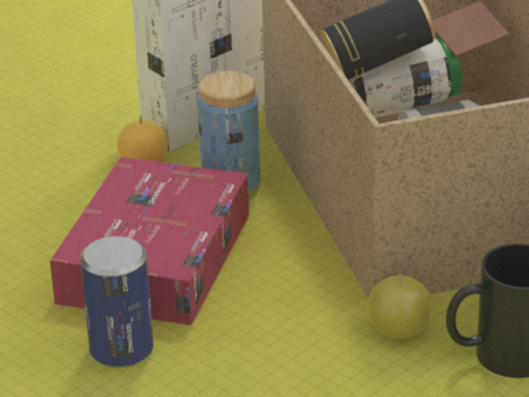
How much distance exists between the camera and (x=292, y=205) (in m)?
1.878

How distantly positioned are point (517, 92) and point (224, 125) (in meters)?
0.390

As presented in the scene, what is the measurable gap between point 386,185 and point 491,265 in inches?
5.24

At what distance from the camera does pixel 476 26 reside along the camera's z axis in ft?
6.348

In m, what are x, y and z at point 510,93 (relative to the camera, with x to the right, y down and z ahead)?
(0.307, -0.131, 2.007)

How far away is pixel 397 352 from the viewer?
1.642 meters

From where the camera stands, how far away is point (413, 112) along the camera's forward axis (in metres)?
1.931

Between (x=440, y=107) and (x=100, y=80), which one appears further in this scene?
(x=100, y=80)

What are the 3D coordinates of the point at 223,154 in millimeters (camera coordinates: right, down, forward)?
(-47, -51, 1858)

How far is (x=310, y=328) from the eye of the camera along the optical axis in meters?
1.679

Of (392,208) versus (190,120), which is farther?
(190,120)

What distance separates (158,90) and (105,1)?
0.438m

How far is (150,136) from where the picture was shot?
192.1 cm

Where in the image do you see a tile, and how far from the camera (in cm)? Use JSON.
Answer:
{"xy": [469, 29], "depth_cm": 193.3}

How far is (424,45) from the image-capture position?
6.121ft

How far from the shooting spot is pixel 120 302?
1583mm

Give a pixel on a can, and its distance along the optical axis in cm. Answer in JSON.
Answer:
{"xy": [116, 301], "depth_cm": 158.2}

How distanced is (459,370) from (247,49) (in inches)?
22.44

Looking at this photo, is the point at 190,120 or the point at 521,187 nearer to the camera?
the point at 521,187
